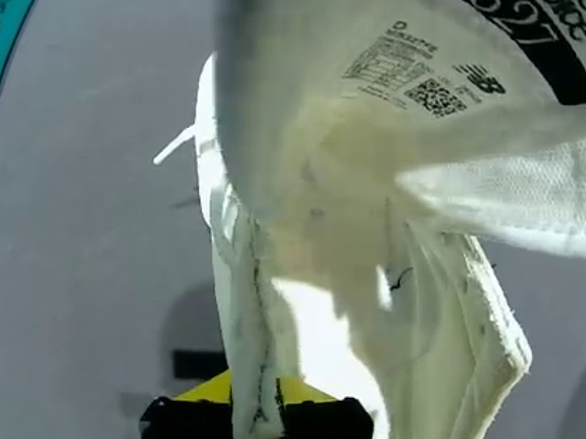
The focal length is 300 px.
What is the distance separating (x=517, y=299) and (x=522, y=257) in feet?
0.104

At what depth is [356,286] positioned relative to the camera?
0.508ft

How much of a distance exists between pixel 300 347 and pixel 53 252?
0.566 ft

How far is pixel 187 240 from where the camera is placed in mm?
164

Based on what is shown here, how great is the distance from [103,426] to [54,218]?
0.147 metres

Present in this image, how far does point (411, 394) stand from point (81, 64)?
1.174ft

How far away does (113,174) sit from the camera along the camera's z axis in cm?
17.1

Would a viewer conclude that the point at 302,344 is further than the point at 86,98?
No

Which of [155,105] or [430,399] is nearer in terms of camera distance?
[430,399]

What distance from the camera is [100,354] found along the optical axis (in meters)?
0.142

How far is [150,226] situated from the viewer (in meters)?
0.164

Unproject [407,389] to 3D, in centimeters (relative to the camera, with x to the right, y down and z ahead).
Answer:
(6.8, 9.4, 14.3)

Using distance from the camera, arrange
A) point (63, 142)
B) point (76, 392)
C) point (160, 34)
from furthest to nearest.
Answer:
point (160, 34) > point (63, 142) > point (76, 392)

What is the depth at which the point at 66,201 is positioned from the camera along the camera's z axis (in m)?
0.165

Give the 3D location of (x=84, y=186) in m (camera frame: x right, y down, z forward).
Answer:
(-0.139, -0.027, 0.168)

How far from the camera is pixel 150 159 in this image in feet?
0.573

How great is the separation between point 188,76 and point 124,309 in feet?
0.541

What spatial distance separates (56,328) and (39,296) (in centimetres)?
2.8

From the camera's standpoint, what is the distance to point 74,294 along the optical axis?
15.0 cm

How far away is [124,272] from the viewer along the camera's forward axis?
156 millimetres

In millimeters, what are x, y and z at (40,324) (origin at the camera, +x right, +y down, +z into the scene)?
(-172, 65, 142)

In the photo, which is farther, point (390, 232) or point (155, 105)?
point (155, 105)

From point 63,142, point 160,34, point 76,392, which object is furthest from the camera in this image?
point 160,34
